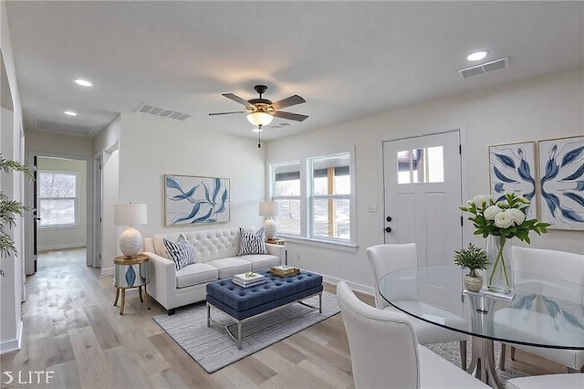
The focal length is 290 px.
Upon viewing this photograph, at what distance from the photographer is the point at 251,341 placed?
2.79 m

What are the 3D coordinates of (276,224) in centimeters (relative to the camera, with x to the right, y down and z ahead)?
(-30, 56, 541)

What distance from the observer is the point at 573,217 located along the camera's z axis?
271 centimetres

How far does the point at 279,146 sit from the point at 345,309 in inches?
184

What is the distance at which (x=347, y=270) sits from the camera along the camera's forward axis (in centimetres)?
451

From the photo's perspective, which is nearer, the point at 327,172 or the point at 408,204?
the point at 408,204

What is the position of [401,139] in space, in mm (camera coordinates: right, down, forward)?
(1515, -761, 3928)

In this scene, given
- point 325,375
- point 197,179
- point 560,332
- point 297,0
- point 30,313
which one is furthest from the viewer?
point 197,179

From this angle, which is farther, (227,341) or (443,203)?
(443,203)

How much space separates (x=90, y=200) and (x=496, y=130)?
6978 millimetres

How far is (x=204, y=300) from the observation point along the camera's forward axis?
149 inches

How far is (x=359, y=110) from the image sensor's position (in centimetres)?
402

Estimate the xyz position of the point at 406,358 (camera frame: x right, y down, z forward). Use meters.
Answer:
(0.46, 0.66, 1.15)

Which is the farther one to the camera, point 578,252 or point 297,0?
point 578,252

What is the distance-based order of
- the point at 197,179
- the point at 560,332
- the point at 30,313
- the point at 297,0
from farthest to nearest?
the point at 197,179 > the point at 30,313 > the point at 297,0 > the point at 560,332

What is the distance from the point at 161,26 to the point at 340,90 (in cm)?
194

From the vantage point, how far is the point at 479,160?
10.8 ft

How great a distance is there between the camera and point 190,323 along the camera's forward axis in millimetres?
3156

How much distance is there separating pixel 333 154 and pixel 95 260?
5140 millimetres

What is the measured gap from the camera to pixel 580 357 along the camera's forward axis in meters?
1.74

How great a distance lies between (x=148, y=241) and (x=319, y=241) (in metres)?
2.68

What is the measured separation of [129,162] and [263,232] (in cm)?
229

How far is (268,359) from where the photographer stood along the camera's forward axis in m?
2.48
